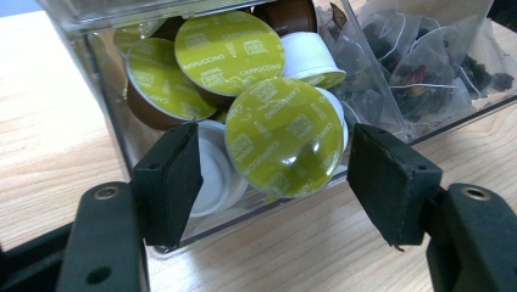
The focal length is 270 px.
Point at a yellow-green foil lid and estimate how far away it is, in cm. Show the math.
Pixel: (284, 130)
Edges: (284, 78), (284, 196)
Span in the image = 196 − 78 = 118 px
True span ≈ 5.2 cm
Depth = focal length × true span ÷ span in the image = 270 × 5.2 ÷ 118 = 11.9 cm
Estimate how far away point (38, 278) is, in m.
0.060
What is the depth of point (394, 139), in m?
0.088
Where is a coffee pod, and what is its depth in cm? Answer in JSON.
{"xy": [311, 67], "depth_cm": 13.9}
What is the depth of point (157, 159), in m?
0.075
